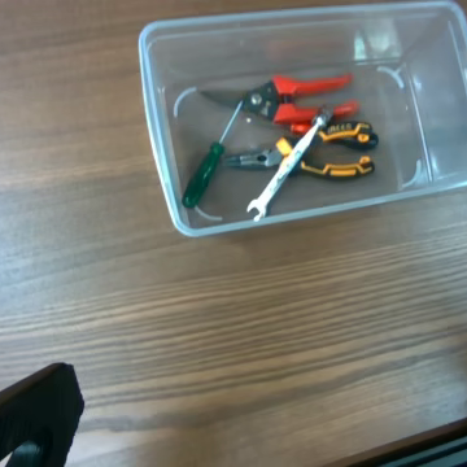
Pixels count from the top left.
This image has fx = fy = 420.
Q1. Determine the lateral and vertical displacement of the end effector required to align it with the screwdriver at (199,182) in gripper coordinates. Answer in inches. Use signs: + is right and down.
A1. (-3.4, 2.7)

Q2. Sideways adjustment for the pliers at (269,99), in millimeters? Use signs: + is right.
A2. -15

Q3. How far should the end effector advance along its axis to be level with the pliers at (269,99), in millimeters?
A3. 400

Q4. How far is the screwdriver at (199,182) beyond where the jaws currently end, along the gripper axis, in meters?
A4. 0.341

